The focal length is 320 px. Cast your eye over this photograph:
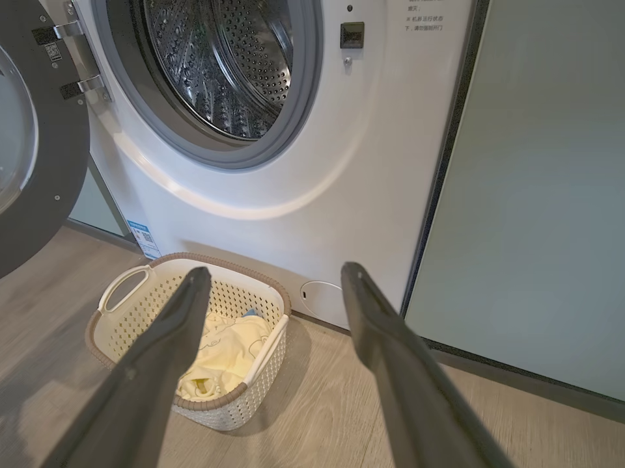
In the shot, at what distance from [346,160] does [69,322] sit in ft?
2.280

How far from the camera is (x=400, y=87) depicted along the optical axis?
0.296 meters

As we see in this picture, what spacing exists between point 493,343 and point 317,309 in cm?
26.8

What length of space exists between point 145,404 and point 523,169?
1.119 ft

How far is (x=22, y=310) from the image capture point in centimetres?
67.0

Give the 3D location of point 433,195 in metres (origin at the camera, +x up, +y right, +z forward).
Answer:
(0.040, 0.126, 0.352)

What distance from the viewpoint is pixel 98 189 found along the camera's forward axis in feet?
2.095

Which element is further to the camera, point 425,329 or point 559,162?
point 425,329

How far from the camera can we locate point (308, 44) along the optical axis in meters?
0.315

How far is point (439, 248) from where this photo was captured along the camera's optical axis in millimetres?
393

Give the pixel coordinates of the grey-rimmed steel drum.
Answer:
(226, 65)

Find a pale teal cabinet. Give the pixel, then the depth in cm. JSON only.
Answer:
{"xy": [564, 195], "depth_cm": 30.4}

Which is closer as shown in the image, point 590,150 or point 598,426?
point 590,150

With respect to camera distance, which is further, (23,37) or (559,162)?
(23,37)

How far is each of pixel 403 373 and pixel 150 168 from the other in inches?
22.22

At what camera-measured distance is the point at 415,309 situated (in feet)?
1.572

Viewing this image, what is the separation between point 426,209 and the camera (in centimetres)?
36.7

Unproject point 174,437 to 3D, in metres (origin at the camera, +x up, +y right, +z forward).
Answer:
(-0.316, -0.213, 0.468)

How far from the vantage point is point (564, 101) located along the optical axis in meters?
0.260
